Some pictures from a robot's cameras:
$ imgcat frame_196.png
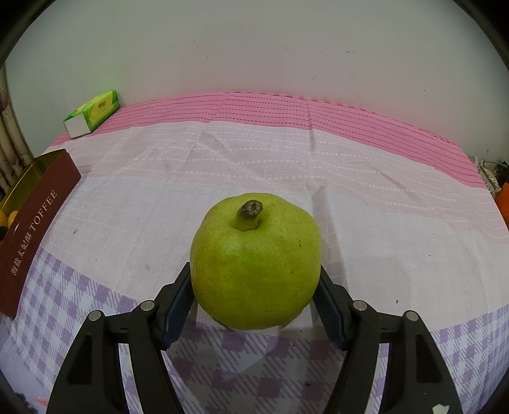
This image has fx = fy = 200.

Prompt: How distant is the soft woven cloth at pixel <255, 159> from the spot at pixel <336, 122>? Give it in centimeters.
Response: 17.0 cm

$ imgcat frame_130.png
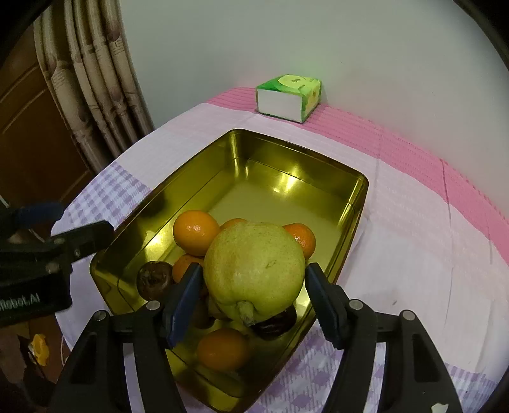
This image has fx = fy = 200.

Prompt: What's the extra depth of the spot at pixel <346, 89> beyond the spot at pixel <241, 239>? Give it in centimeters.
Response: 21.1 cm

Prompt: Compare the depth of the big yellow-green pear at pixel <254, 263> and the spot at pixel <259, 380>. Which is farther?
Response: The spot at pixel <259, 380>

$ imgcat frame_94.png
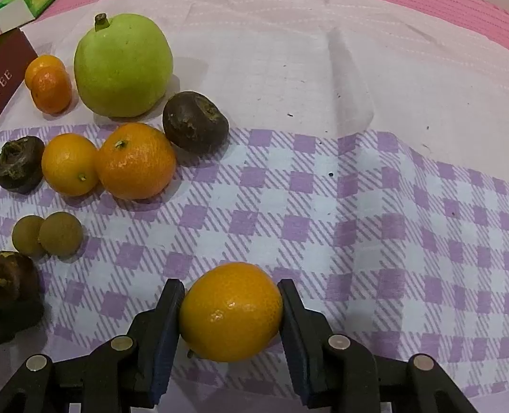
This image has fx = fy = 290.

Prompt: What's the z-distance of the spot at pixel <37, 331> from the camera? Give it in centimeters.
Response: 11.4 cm

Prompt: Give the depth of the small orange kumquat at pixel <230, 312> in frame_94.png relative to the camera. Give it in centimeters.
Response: 8.8 cm

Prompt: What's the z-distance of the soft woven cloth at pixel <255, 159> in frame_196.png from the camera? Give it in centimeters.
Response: 19.1 cm

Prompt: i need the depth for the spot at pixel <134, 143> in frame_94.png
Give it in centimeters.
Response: 12.4 cm

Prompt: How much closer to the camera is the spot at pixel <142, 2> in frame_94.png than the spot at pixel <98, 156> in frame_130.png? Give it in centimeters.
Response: 46.6 cm

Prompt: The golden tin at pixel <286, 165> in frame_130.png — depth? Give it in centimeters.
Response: 22.8 cm

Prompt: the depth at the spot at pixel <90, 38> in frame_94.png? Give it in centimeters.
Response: 12.7 cm

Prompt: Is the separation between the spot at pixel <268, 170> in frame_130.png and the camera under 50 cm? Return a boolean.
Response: True

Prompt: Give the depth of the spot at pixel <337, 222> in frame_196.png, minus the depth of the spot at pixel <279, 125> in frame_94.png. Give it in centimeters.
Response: -3.3 cm

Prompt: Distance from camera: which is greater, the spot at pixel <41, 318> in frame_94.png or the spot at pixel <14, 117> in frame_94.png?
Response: The spot at pixel <14, 117> in frame_94.png

